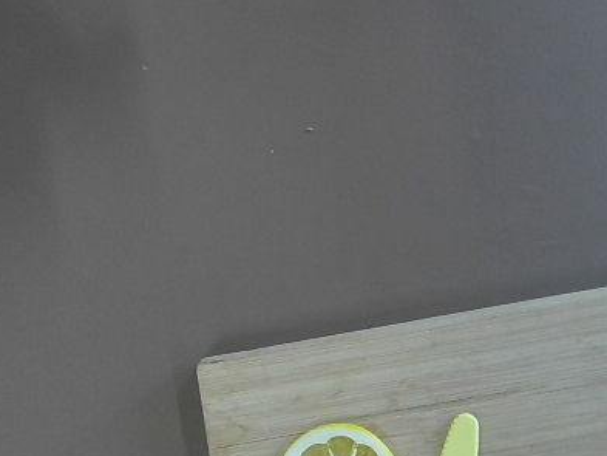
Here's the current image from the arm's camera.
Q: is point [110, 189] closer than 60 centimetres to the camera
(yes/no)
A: yes
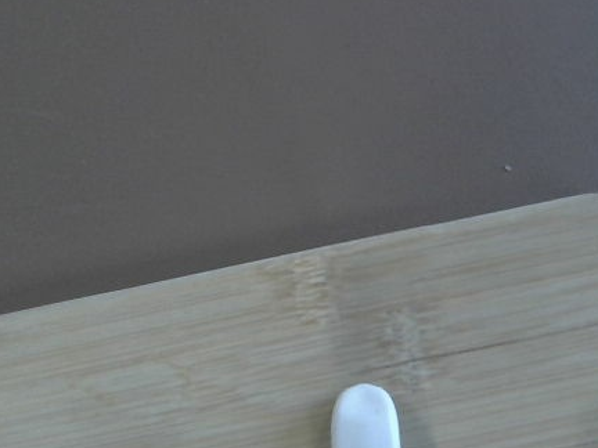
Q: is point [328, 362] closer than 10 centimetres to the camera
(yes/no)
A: no
